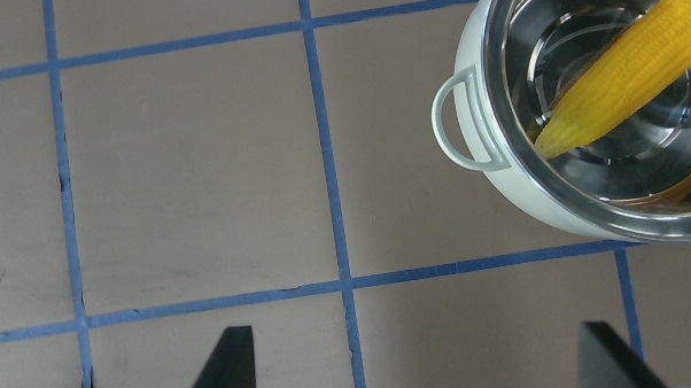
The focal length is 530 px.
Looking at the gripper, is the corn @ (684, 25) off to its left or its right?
I'd say right.
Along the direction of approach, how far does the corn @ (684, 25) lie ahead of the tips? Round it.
23 cm or so.
